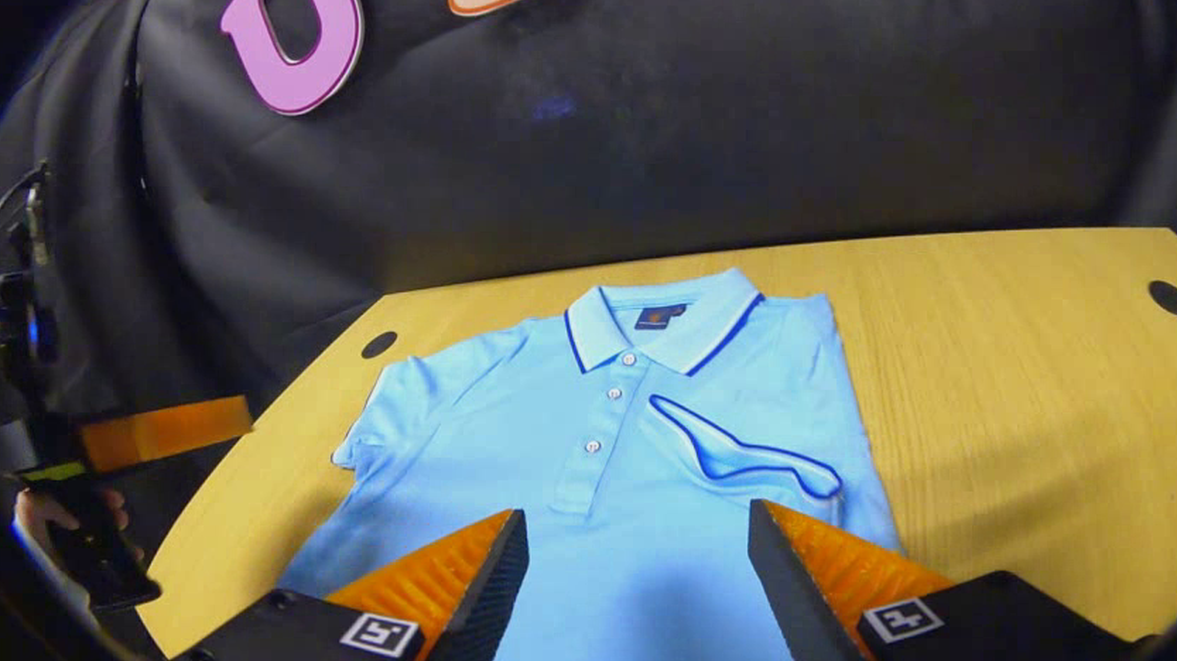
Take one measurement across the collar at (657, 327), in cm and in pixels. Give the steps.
Real size ≈ 14.7 cm
Endpoints: (570, 339), (745, 316)
Apparent size = sqrt((745 - 570)^2 + (339 - 316)^2) = 177 px
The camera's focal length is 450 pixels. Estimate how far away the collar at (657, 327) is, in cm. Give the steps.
Depth = focal length * real size / apparent size = 450 * 14.7 / 177 = 37.4 cm
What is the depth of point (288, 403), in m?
0.437
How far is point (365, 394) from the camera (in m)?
0.406
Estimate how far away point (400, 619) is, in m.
0.071
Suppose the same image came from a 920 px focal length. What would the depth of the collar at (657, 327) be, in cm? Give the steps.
Depth = focal length * real size / apparent size = 920 * 14.7 / 177 = 76.4 cm
